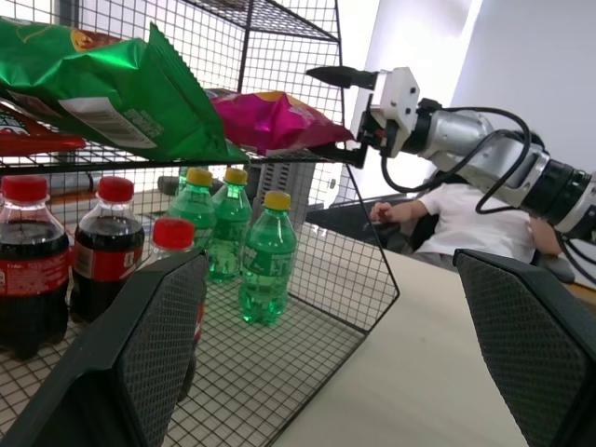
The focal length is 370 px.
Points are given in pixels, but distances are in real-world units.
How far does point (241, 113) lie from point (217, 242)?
21.2 centimetres

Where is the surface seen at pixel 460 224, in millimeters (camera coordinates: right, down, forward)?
(627, -2, 1404)

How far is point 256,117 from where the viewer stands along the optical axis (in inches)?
11.15

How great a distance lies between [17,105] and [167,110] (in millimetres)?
61

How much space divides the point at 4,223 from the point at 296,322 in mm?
307

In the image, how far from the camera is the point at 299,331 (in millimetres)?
433

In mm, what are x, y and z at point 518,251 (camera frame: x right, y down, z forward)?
(793, 96, 1304)

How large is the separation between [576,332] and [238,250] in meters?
0.43

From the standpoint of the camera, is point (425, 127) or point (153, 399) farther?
point (425, 127)

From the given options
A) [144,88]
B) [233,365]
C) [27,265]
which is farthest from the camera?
[233,365]

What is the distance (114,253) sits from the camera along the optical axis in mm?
320

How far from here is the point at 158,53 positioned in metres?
0.14

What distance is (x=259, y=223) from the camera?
402 mm

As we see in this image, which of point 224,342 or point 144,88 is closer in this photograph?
point 144,88

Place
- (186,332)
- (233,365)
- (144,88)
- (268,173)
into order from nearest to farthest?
1. (186,332)
2. (144,88)
3. (233,365)
4. (268,173)

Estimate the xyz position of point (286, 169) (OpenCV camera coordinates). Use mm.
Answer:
(-21, -103, 683)

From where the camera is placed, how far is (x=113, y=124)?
0.506ft

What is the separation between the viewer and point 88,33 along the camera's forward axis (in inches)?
6.54

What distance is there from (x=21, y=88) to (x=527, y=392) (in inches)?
7.29

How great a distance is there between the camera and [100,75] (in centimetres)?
13.4

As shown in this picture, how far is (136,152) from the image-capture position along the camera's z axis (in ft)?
0.61

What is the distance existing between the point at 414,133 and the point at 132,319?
14.10 inches

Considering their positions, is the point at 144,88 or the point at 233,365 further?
the point at 233,365
